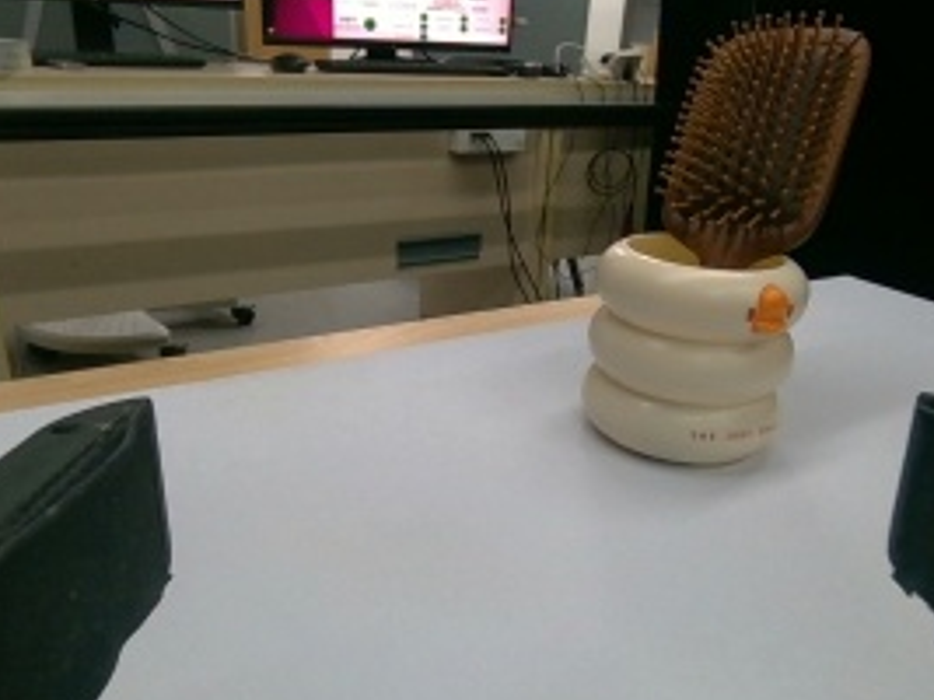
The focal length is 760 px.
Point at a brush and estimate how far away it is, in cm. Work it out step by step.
Location: (771, 103)
Endpoints: (683, 114), (837, 162)
Apparent size = √((837 - 683)² + (162 - 114)²) = 161 px
Physical size ≈ 8.0 cm
Depth = focal length × physical size / apparent size = 760 × 8.0 / 161 = 37.8 cm
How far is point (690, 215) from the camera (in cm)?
39.2
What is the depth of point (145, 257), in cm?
140.7
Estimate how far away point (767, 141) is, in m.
0.371
